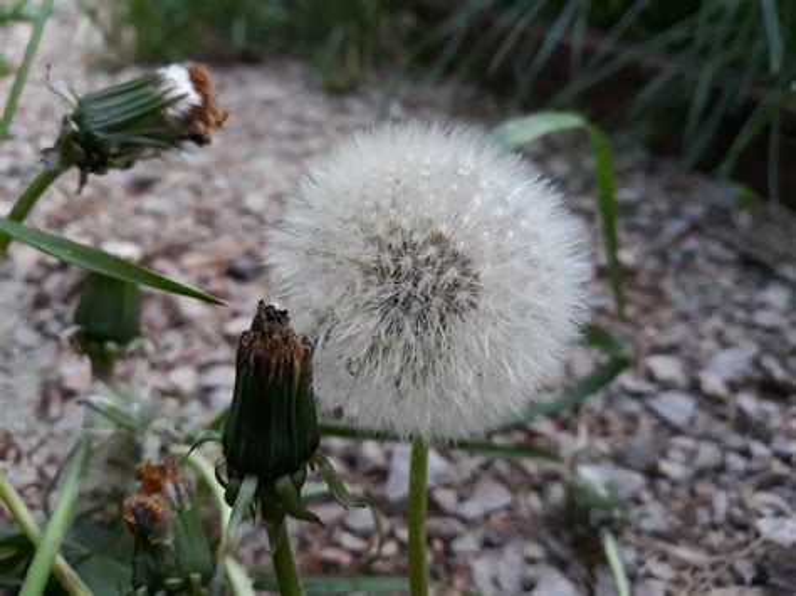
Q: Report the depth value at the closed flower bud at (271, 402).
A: 20.3 centimetres
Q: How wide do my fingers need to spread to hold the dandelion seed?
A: 4.4 centimetres
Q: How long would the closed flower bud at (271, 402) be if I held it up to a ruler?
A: 2.3 centimetres
